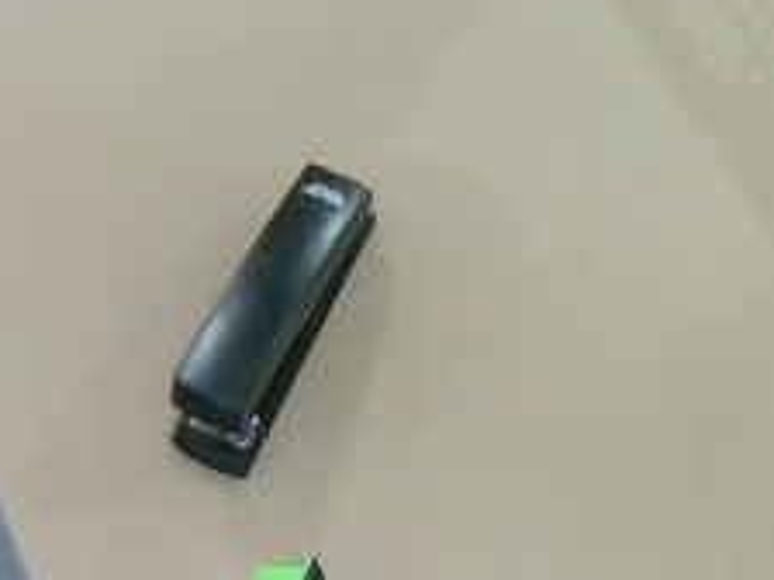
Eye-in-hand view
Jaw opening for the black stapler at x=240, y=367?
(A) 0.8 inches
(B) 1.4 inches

B

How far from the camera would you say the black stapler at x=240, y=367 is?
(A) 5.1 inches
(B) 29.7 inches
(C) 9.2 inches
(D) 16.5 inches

D

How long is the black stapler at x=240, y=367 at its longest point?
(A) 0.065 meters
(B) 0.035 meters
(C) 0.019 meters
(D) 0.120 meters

D

